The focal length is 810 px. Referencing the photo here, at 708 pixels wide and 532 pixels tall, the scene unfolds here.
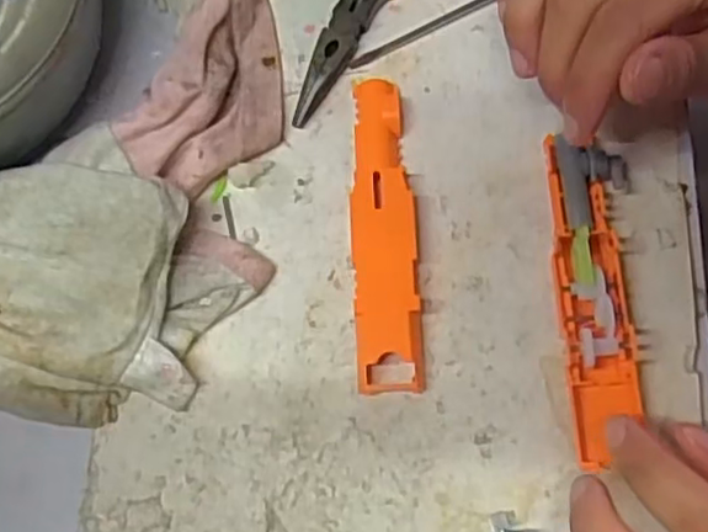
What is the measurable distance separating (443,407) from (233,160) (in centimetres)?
11.9

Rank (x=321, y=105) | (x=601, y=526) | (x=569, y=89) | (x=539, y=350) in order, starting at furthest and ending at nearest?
1. (x=321, y=105)
2. (x=539, y=350)
3. (x=569, y=89)
4. (x=601, y=526)

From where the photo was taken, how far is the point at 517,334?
0.288 m

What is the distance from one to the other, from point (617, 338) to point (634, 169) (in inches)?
2.73

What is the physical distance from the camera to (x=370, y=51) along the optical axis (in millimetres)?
321

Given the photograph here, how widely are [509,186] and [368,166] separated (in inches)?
2.12

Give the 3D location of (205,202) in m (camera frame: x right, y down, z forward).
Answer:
(-0.056, -0.024, 0.310)

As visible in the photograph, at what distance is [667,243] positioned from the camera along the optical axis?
0.962ft

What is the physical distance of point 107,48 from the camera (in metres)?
0.323

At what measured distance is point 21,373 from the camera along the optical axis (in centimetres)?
28.4

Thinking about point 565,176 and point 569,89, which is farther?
point 565,176

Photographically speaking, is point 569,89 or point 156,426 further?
point 156,426

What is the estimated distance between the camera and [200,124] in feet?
0.989

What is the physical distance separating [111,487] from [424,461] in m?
0.108

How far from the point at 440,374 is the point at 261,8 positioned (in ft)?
0.538

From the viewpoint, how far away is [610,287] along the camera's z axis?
280mm

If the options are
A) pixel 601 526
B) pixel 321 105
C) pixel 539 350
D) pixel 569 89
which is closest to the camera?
pixel 601 526

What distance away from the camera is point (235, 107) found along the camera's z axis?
0.314 meters

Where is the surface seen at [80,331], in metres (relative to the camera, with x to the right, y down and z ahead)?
(-0.094, 0.023, 0.285)

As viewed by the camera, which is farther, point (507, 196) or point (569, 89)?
point (507, 196)

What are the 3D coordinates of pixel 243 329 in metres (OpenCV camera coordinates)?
(-0.040, 0.023, 0.297)

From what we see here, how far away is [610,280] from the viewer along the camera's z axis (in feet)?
0.923

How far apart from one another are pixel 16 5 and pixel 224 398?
0.161 m
